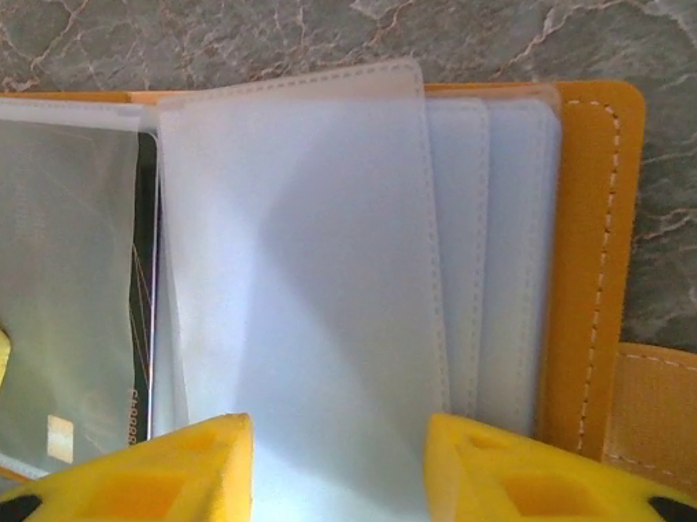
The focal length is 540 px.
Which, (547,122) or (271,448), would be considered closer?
(547,122)

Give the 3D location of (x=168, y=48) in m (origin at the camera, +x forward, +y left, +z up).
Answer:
(0.117, 0.040, 0.048)

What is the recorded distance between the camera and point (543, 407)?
0.090m

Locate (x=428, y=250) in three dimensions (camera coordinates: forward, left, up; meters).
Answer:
(0.089, -0.013, 0.002)

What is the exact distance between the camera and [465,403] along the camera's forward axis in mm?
92

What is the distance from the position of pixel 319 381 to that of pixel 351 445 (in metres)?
0.013

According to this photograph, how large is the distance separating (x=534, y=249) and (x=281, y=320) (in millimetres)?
47

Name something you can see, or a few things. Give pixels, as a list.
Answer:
- clear pocket page [294,297]

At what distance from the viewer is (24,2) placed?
134mm

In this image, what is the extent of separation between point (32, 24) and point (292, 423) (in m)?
0.120

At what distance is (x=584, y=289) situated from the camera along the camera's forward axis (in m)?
0.085

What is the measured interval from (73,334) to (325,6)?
91mm

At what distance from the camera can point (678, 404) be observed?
0.084 m

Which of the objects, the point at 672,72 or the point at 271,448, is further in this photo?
the point at 271,448

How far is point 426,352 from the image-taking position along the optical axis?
9.2 centimetres

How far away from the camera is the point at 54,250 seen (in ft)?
0.399

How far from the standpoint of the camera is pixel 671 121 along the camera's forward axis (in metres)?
0.081

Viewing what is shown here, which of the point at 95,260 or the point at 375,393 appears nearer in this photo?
the point at 375,393
